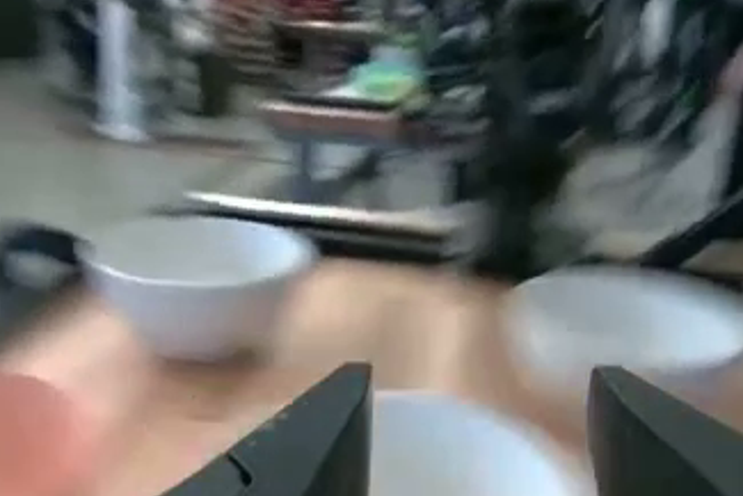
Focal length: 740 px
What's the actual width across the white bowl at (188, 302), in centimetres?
12.6 centimetres
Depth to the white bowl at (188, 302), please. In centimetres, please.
47.2 centimetres
